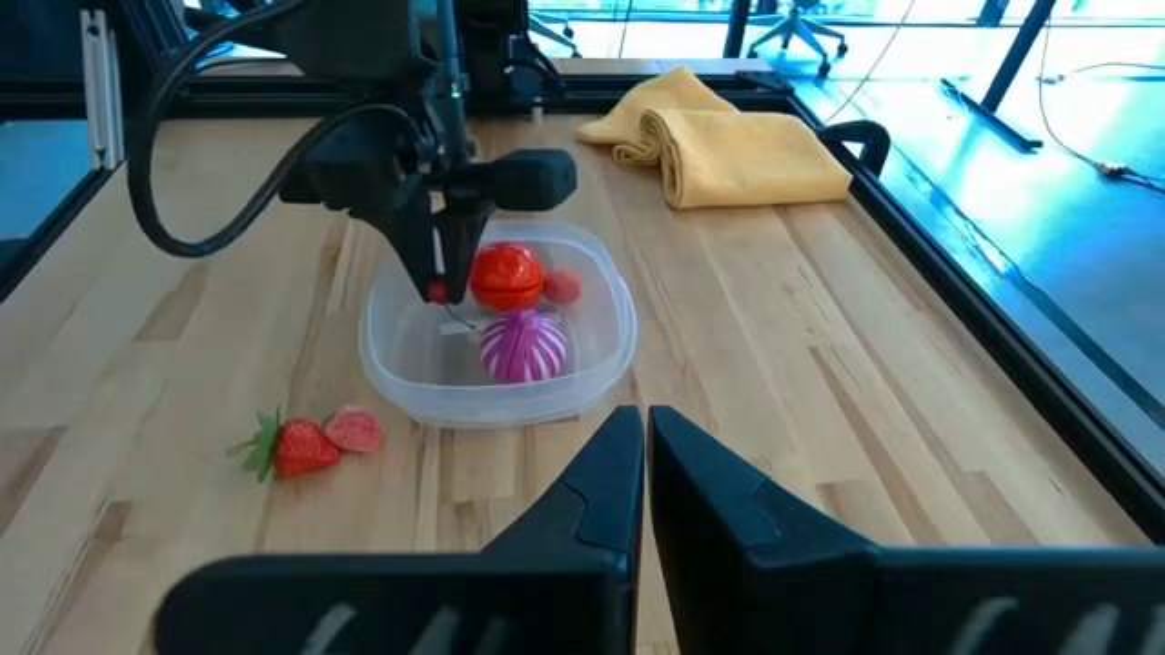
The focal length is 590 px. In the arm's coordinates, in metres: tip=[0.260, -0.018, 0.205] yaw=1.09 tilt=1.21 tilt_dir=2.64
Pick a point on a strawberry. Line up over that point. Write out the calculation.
Strawberry: at (293, 443)
Going straight down, the gripper lands: below the picture
Offset right in the picture ~ -0.170 m
Offset up in the picture ~ 0.137 m
Picture right, in the arm's axes = (cos(yaw), sin(yaw)) = (cos(1.09), sin(1.09)) = (0.462, 0.887)
Picture up, in the arm's axes = (-sin(yaw), cos(yaw)) = (-0.887, 0.462)
Move = offset right * picture right + offset up * picture up = -0.170 * (0.462, 0.887) + 0.137 * (-0.887, 0.462) = (-0.200, -0.087) m
Goal = tip + move = (0.260, -0.018) + (-0.200, -0.087) = (0.060, -0.105) m
Distance to move = sqrt((-0.200)**2 + (-0.087)**2) = 0.218 m
Already lined up (within 0.02 m)? 0.218 >= 0.02, so no
